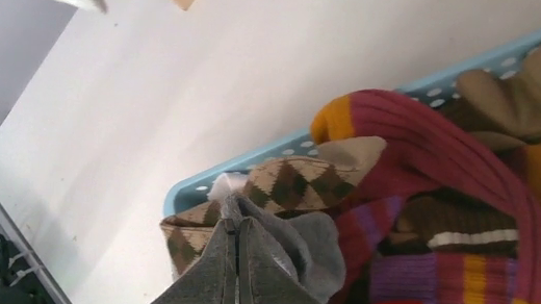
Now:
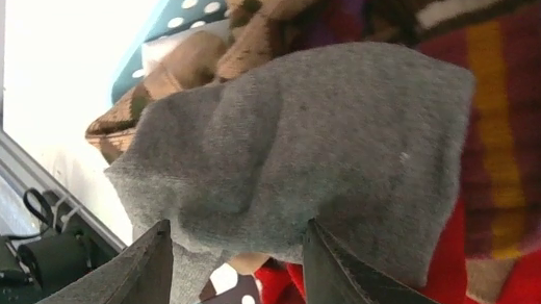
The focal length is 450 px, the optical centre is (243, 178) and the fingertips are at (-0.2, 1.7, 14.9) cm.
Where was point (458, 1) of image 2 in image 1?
[459, 236]
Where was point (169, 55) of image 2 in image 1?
[241, 187]
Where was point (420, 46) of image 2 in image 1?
[434, 254]
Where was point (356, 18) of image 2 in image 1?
[390, 218]
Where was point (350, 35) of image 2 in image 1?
[383, 228]
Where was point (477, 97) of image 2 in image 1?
[466, 296]
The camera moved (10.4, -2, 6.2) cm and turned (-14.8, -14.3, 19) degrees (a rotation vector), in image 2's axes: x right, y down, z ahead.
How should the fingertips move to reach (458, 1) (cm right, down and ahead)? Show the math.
Match in image 1: (459, 236)
Lens distortion: small
Corrected for the turn = (459, 236) rotated by (14.8, 14.3, -19) degrees = (614, 10)
Disparity in x = 614 - 458 = 156 px
Pixels from centre = 614 - 243 = 371 px
Depth = (focal length × move right - pixels from centre × move ahead) / disparity = (450 × 10.4 - 371 × 6.2) / 156 = (4680 - 2300.2) / 156 = 2379.8 / 156 = 15.3 cm
Right of the camera = (x - centre x) × depth / focal length = (458 - 243) × 15.3 / 450 = 7.3 cm
Down from the camera = (y - centre y) × depth / focal length = (1 - 178) × 15.3 / 450 = -6.0 cm
From the fingertips = (right, down, depth) - fingertips = (7.3, -6.0, 15.3) - (-0.2, 1.7, 14.9) = (7.5, -7.7, 0.4) cm
Between the fingers? no
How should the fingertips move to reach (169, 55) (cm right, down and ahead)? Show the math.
Match in image 1: (241, 187)
Lens distortion: small
Corrected for the turn = (241, 187) rotated by (14.8, 14.3, -19) degrees = (339, 49)
Disparity in x = 339 - 169 = 170 px
Pixels from centre = 339 - 243 = 96 px
Depth = (focal length × move right - pixels from centre × move ahead) / disparity = (450 × 10.4 - 96 × 6.2) / 170 = (4680 - 595.2) / 170 = 4084.8 / 170 = 24.0 cm
Right of the camera = (x - centre x) × depth / focal length = (169 - 243) × 24.0 / 450 = -3.9 cm
Down from the camera = (y - centre y) × depth / focal length = (55 - 178) × 24.0 / 450 = -6.6 cm
From the fingertips = (right, down, depth) - fingertips = (-3.9, -6.6, 24.0) - (-0.2, 1.7, 14.9) = (-3.7, -8.3, 9.1) cm
Between the fingers? no
